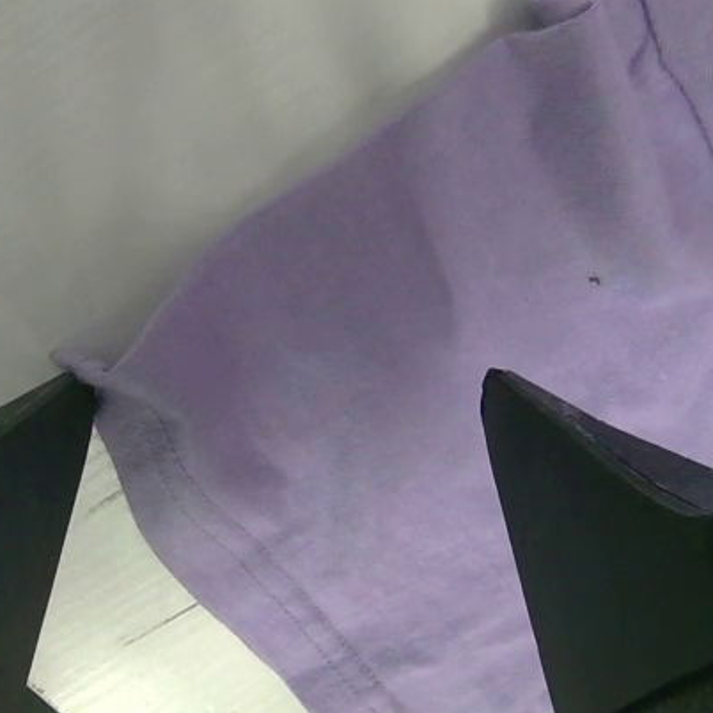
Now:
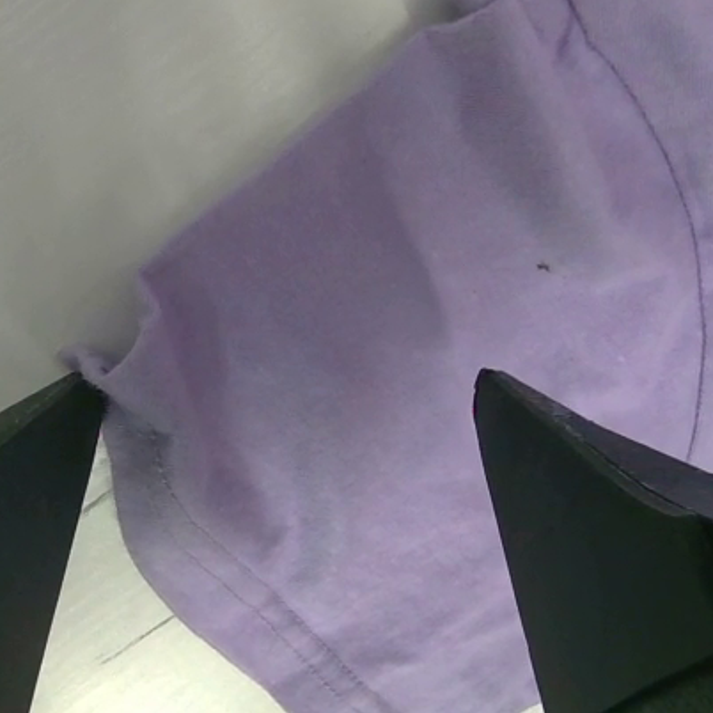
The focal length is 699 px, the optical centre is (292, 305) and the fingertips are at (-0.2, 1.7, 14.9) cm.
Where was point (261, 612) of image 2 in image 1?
[284, 605]
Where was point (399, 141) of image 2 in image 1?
[469, 144]
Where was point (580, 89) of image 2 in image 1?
[649, 107]
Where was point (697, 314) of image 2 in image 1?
out of view
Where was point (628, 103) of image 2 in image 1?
[692, 124]
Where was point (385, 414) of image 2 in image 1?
[428, 414]
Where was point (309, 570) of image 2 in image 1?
[336, 565]
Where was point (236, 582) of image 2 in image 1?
[254, 562]
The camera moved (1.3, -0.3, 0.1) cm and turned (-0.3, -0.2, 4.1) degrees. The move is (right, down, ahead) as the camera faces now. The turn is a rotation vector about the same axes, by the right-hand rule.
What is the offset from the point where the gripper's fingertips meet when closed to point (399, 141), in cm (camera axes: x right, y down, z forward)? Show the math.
Same point in image 1: (469, 144)
Lens distortion: small
Without the rotation = (469, 144) rotated by (0.3, 0.2, -4.1) degrees = (460, 128)
Shift in x = 460 − 399 = 61 px
Pixels from centre = 460 − 292 = 168 px
Depth = (focal length × move right − pixels from centre × move ahead) / shift = (699 × 1.3 − 168 × 0.1) / 61 = (908.7 − 16.8) / 61 = 891.9 / 61 = 14.6 cm
Right of the camera = (x − centre x) × depth / focal length = (399 − 292) × 14.6 / 699 = 2.2 cm
Down from the camera = (y − centre y) × depth / focal length = (141 − 305) × 14.6 / 699 = -3.4 cm
Offset = (right, down, depth) − fingertips = (2.2, -3.4, 14.6) − (-0.2, 1.7, 14.9) = (2.4, -5.1, -0.3) cm
Between the fingers? no
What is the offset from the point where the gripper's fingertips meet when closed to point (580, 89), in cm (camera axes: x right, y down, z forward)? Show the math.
Same point in image 1: (649, 107)
Lens distortion: small
Without the rotation = (649, 107) rotated by (0.3, 0.2, -4.1) degrees = (637, 77)
Shift in x = 637 − 580 = 57 px
Pixels from centre = 637 − 292 = 345 px
Depth = (focal length × move right − pixels from centre × move ahead) / shift = (699 × 1.3 − 345 × 0.1) / 57 = (908.7 − 34.5) / 57 = 874.2 / 57 = 15.3 cm
Right of the camera = (x − centre x) × depth / focal length = (580 − 292) × 15.3 / 699 = 6.3 cm
Down from the camera = (y − centre y) × depth / focal length = (89 − 305) × 15.3 / 699 = -4.7 cm
Offset = (right, down, depth) − fingertips = (6.3, -4.7, 15.3) − (-0.2, 1.7, 14.9) = (6.5, -6.4, 0.4) cm
Between the fingers? no
